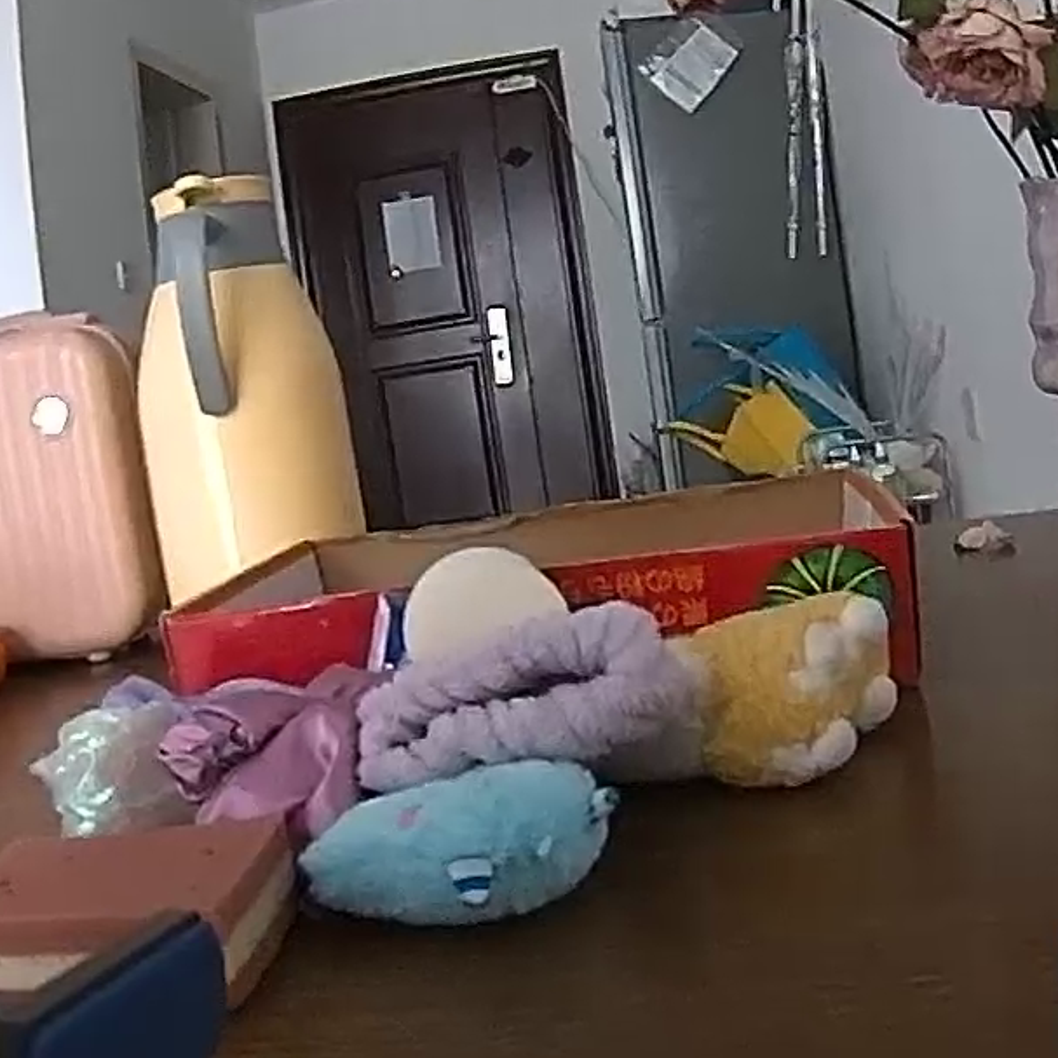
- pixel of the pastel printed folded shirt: Not found
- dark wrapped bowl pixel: No dark wrapped bowl in this image
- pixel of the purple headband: (527, 696)
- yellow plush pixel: (788, 696)
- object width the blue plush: 0.042 m
